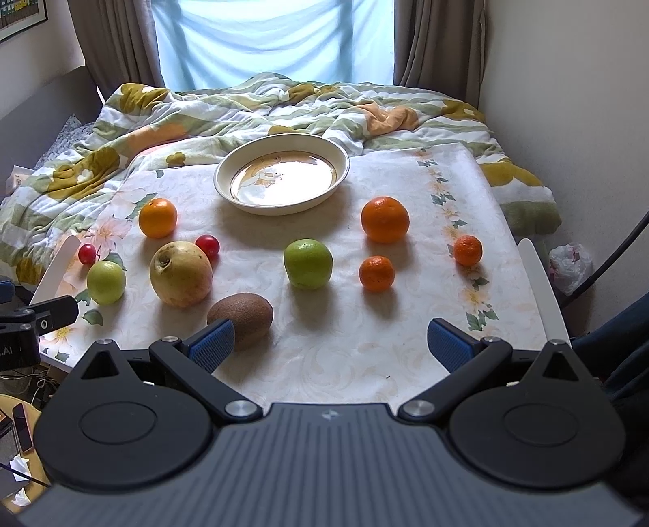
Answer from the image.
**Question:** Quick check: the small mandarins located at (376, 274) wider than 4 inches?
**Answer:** no

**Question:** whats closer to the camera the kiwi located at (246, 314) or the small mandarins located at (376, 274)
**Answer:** the kiwi

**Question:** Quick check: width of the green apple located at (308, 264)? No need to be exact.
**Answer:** 2 inches

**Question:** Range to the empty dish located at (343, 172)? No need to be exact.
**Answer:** 16 inches

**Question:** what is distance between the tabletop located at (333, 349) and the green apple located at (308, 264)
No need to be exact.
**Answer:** 3 inches

